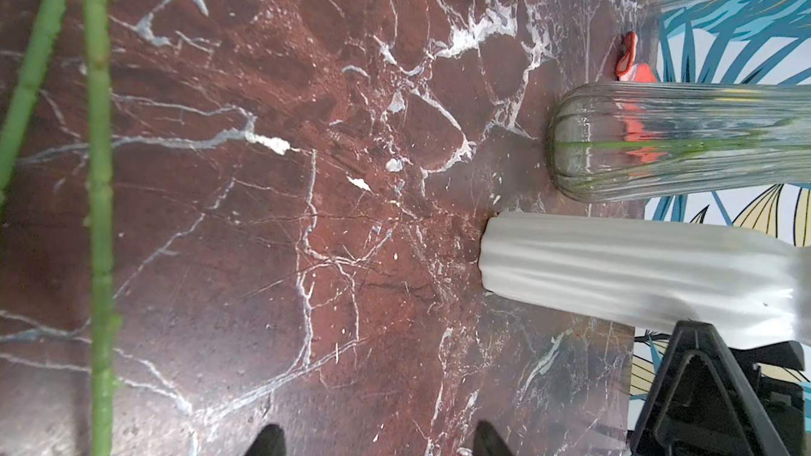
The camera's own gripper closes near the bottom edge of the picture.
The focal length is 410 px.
What lateral correction lines the TCP up with the ribbed white vase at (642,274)? A rough figure will do.
=> Right: 6 inches
Given the gripper's current pointing direction, how far ahead of the fingertips is the ribbed white vase? A rough figure will do.
=> 5 inches
